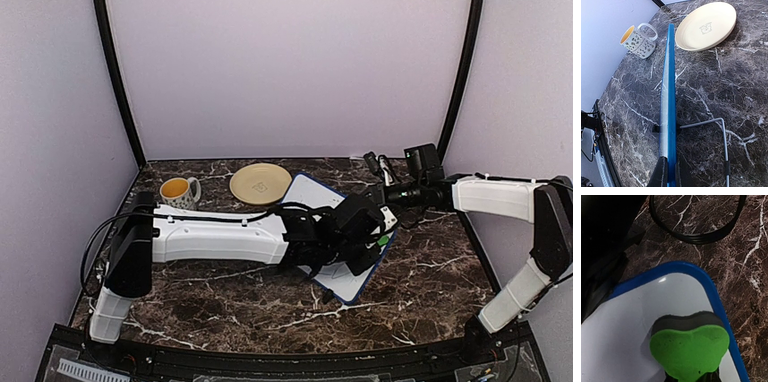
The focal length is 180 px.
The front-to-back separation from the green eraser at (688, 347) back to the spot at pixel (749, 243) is 0.194 m.
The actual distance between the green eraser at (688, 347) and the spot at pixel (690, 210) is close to 0.333 m.
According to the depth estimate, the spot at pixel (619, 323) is 0.101 m from the camera.
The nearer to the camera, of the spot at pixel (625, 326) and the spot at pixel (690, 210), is the spot at pixel (625, 326).
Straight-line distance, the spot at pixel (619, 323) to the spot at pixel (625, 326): 0.004 m.
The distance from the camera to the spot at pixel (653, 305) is 0.096 m.
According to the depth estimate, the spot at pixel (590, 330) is 0.105 m from the camera.
